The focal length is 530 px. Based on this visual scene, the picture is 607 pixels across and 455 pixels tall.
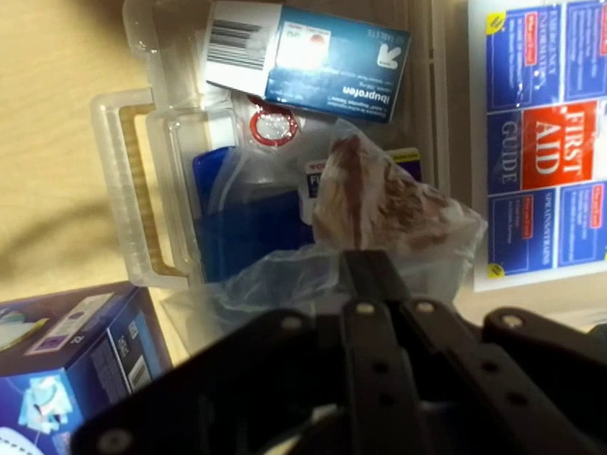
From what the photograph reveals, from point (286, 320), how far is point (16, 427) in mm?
270

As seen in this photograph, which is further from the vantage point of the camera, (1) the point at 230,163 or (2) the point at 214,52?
(1) the point at 230,163

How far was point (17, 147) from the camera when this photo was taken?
0.397m

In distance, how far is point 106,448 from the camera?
0.269 feet

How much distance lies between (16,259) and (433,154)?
341 millimetres

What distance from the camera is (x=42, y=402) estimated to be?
0.986 ft

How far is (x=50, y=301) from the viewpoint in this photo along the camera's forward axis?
41.0cm

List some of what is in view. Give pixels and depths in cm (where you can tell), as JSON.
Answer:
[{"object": "plastic box", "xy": [178, 44], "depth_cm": 32.1}, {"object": "zip bag", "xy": [395, 206]}, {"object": "ibuprofen carton", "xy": [333, 62], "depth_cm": 29.7}]

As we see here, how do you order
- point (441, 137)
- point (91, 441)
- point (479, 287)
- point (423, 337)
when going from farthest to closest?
1. point (479, 287)
2. point (441, 137)
3. point (423, 337)
4. point (91, 441)

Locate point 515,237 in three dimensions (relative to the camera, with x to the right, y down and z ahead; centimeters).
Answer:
(14.4, 0.7, 37.4)

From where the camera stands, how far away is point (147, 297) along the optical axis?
0.421 meters

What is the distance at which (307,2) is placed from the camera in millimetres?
320

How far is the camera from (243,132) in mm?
368

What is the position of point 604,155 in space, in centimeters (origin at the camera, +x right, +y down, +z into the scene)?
(19.9, -4.8, 36.6)

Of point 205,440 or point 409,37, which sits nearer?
point 205,440

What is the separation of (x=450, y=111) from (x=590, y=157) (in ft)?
0.338

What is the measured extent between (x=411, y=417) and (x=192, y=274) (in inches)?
11.74

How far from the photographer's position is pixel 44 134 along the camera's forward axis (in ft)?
1.286
